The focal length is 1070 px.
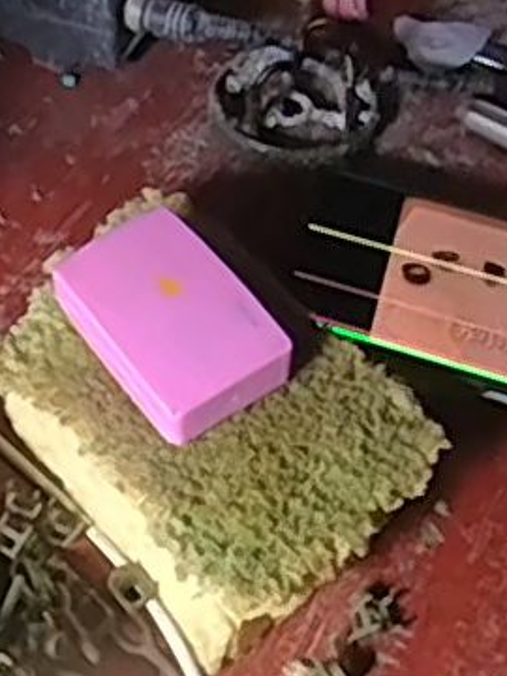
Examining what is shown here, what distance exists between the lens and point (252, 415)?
0.318 metres

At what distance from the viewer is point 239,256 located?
0.355m

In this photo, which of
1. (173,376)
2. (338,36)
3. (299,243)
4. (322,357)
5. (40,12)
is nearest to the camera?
(173,376)

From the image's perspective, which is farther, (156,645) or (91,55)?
(91,55)

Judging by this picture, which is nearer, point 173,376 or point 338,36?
point 173,376

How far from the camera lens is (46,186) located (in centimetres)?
41.9

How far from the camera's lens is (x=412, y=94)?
0.458 m

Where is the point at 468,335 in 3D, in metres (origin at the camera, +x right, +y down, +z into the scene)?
(0.072, -0.001, 0.369)

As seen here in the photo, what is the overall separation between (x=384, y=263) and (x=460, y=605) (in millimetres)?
116

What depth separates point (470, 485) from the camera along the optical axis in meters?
0.361

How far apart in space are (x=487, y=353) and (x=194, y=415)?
0.115 m

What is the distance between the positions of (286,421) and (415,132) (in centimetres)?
18.1

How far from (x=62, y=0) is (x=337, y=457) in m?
0.223

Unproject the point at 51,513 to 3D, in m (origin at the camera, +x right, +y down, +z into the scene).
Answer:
(-0.062, 0.053, 0.329)

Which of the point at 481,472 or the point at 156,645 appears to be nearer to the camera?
the point at 156,645

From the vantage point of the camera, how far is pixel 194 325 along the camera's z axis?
31.2 cm

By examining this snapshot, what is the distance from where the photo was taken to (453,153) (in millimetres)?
446

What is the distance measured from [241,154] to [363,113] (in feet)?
0.179

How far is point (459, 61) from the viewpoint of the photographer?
0.476 meters

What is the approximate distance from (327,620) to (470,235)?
146 millimetres

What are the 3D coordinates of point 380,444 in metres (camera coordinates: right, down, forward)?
(0.036, 0.030, 0.321)

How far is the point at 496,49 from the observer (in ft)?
1.582

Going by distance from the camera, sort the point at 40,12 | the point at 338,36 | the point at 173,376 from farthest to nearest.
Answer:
1. the point at 338,36
2. the point at 40,12
3. the point at 173,376
